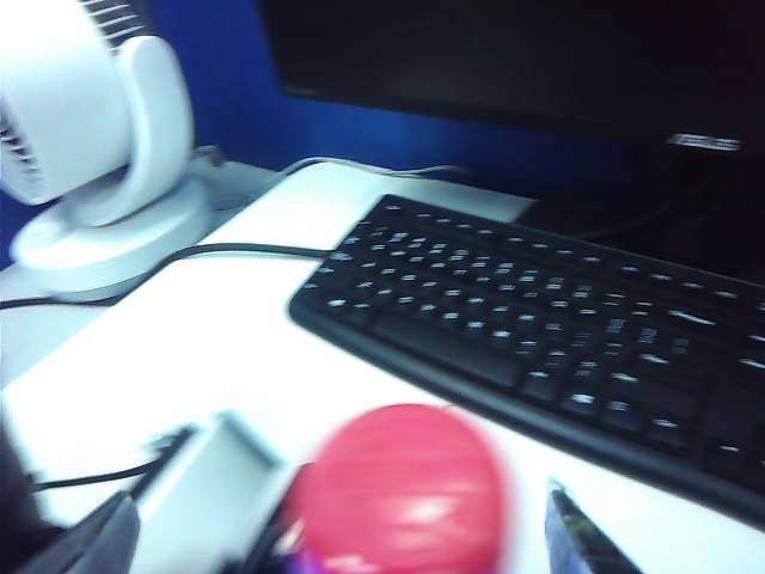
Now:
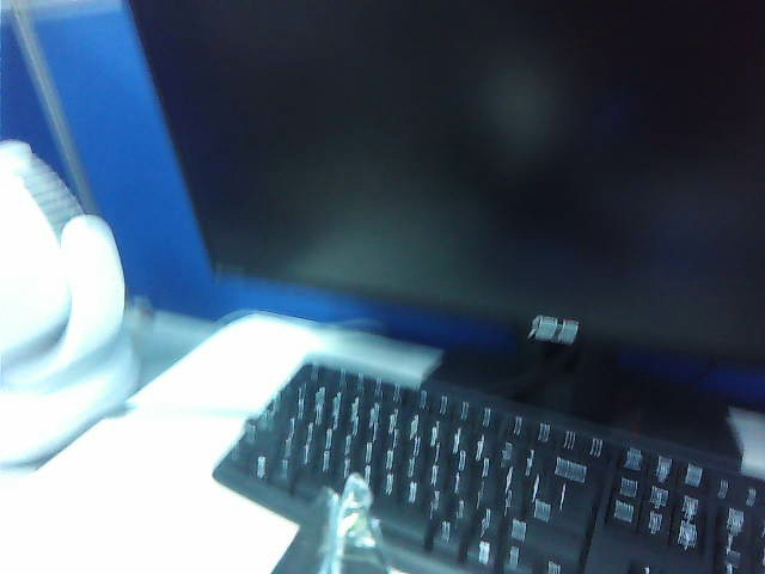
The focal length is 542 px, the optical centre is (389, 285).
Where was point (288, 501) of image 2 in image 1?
[365, 343]
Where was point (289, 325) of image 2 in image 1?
[362, 172]
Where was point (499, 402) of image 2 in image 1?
[604, 251]
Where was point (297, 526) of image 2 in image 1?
[374, 369]
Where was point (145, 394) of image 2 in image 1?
[216, 235]
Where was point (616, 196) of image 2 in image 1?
out of view
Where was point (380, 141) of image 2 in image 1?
out of view
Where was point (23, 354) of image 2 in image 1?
[93, 192]
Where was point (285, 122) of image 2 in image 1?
out of view
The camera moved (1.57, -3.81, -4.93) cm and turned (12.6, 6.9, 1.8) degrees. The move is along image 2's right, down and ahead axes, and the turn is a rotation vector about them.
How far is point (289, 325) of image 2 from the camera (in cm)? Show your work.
Same point in image 1: (362, 172)
Lens distortion: small
Without the rotation = (362, 172) rotated by (-12.6, -6.9, -1.8) degrees = (295, 294)
Parallax in y = 294 - 325 = -31 px
Pixels from centre = 294 - 285 = 9 px
Depth = (focal length * move down - pixels from centre * move ahead) / parallax = (542 * (-3.81) - 9 * (-4.93)) / (-31) = (-2065.02 - (-44.37)) / (-31) = -2020.65 / (-31) = 65.2 cm
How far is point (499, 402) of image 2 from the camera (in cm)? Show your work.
Same point in image 1: (604, 251)
Lens distortion: small
Without the rotation = (604, 251) rotated by (-12.6, -6.9, -1.8) degrees = (534, 364)
Parallax in y = 364 - 402 = -38 px
Pixels from centre = 364 - 285 = 79 px
Depth = (focal length * move down - pixels from centre * move ahead) / parallax = (542 * (-3.81) - 79 * (-4.93)) / (-38) = (-2065.02 - (-389.47)) / (-38) = -1675.55 / (-38) = 44.1 cm
